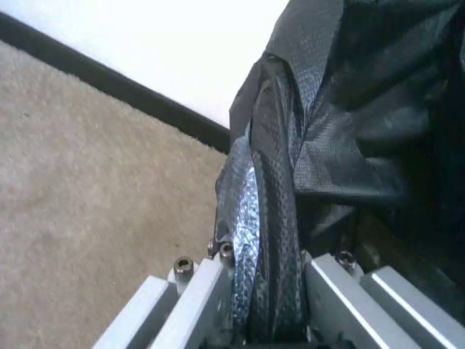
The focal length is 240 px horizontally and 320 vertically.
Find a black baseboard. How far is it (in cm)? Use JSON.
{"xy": [17, 34], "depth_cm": 45.3}
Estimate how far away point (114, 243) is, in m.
0.406
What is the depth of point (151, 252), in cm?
42.3
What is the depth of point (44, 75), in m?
0.473
